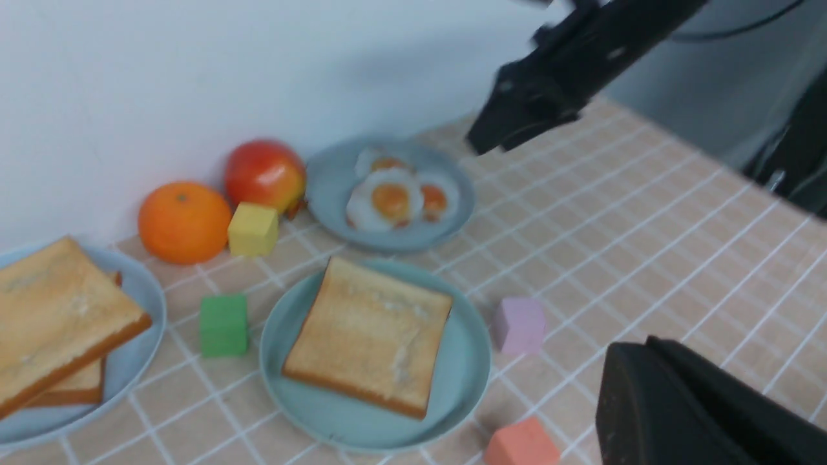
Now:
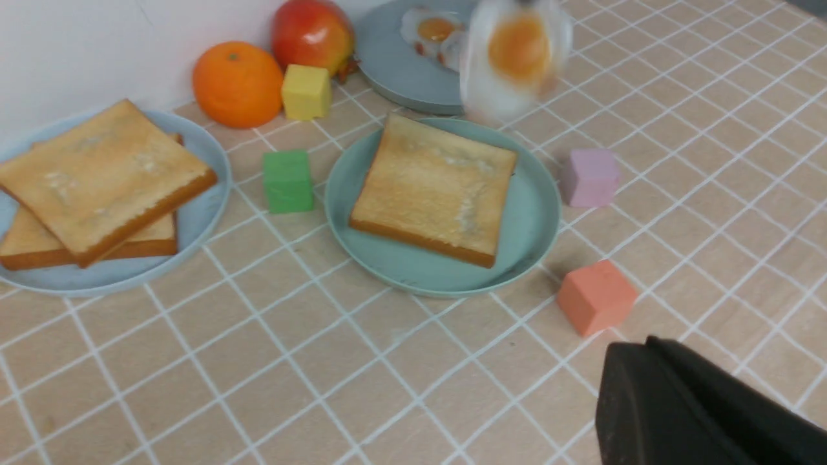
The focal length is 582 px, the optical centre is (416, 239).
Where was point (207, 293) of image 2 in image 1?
[127, 448]
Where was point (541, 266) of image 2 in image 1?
[472, 418]
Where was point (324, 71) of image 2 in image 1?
[273, 211]
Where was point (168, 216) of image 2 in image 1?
[96, 362]
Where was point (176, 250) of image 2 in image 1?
[100, 400]
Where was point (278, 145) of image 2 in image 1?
[219, 283]
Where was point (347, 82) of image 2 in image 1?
[295, 218]
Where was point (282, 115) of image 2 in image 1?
[226, 251]
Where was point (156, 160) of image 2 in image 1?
[90, 303]
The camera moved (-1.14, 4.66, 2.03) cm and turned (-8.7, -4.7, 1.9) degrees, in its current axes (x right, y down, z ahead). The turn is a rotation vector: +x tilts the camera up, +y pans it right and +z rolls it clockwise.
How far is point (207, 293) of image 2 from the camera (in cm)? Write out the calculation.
Same point in image 1: (127, 448)
Lens distortion: small
Corrected for the turn = (127, 448) rotated by (8.7, 4.7, -1.9) degrees = (200, 355)
Parallax in y = 355 - 293 = 62 px
Pixels from centre = 355 - 239 = 116 px
Depth = (focal length * move down - pixels from centre * move ahead) / parallax = (582 * 4.66 - 116 * 2.03) / 62 = (2712.12 - 235.48) / 62 = 2476.64 / 62 = 39.9 cm
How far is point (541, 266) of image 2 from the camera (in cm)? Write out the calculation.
Same point in image 1: (472, 418)
Lens distortion: small
Corrected for the turn = (472, 418) rotated by (8.7, 4.7, -1.9) degrees = (522, 324)
Parallax in y = 324 - 266 = 58 px
Pixels from centre = 324 - 239 = 85 px
Depth = (focal length * move down - pixels from centre * move ahead) / parallax = (582 * 4.66 - 85 * 2.03) / 58 = (2712.12 - 172.55) / 58 = 2539.57 / 58 = 43.8 cm
